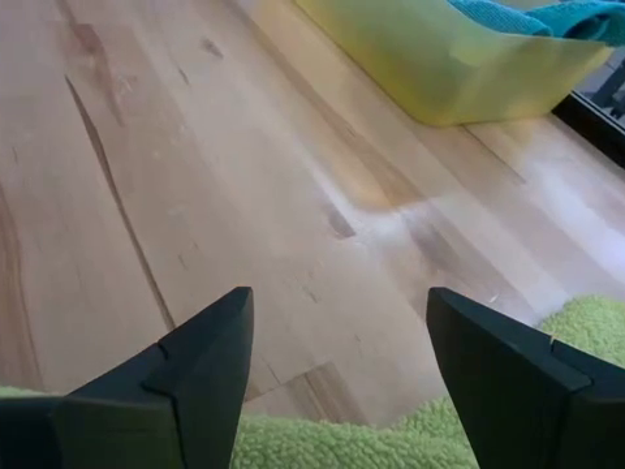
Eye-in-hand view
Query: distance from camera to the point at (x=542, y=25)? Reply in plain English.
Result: The point at (x=542, y=25) appears at a camera distance of 24.4 cm.
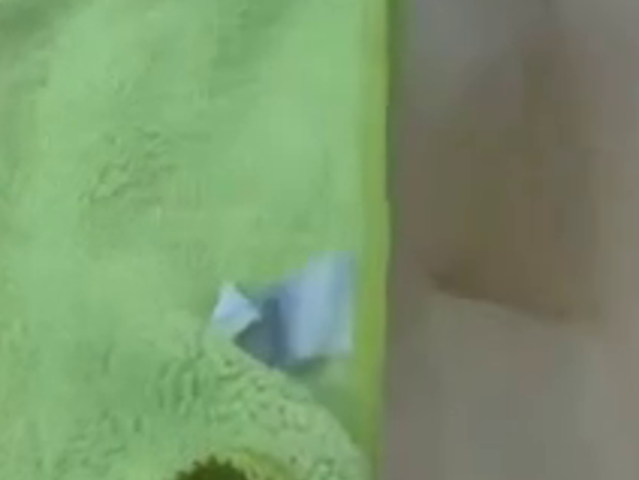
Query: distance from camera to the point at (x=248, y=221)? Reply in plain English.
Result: The point at (x=248, y=221) appears at a camera distance of 20.9 cm.
